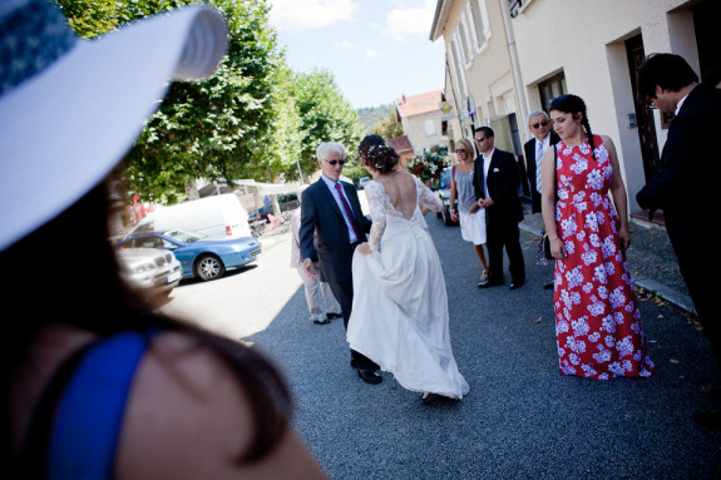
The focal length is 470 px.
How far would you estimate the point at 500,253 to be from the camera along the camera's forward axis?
665 centimetres

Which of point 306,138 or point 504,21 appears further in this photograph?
point 306,138

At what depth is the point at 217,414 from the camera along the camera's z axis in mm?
581

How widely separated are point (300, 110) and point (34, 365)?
41.0 metres

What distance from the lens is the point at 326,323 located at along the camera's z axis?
277 inches

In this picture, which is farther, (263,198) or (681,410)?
(263,198)

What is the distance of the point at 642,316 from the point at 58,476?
5.20 meters

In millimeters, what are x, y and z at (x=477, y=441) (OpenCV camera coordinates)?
(809, 1401, 3291)

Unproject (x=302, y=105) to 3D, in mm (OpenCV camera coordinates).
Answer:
(-4869, -11307, 39658)

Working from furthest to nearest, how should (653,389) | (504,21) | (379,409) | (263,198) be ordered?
(263,198) > (504,21) > (379,409) > (653,389)

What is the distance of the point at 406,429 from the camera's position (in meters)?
3.66

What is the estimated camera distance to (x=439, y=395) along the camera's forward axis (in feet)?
13.4

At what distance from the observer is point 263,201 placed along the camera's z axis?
48.1 metres

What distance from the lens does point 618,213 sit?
149 inches

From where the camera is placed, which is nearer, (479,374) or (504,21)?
(479,374)

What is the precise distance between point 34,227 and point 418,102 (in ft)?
236

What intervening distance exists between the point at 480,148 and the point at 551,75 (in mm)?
5584

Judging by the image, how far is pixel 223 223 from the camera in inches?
669

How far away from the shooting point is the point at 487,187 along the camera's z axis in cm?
656

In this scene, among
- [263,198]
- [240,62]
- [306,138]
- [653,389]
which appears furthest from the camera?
[263,198]

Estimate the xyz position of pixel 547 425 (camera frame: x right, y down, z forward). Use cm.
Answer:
(130, 129, 331)

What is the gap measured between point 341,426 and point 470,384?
1.18 meters

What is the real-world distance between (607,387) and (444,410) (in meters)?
1.24
